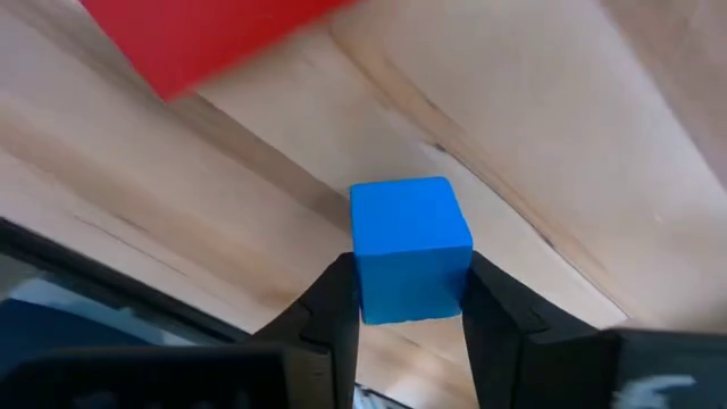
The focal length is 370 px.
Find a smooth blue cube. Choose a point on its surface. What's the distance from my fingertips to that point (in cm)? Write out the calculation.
Where the fingertips would meet: at (406, 268), depth ~ 10.9 cm
Smooth blue cube: at (409, 247), depth ~ 8.9 cm
Ahead = object depth - fingertip depth = 8.9 - 10.9 = -2.0 cm
Right of the fingertips ~ -0.1 cm
Down from the fingertips ~ -0.9 cm
Total distance = sqrt(ahead**2 + right**2 + down**2) = sqrt((-2.0)**2 + (-0.1)**2 + (-0.9)**2) = 2.2 cm
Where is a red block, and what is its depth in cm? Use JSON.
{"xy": [216, 33], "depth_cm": 8.4}
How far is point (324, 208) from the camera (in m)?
0.130
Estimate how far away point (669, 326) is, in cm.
16.7
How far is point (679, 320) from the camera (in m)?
0.164
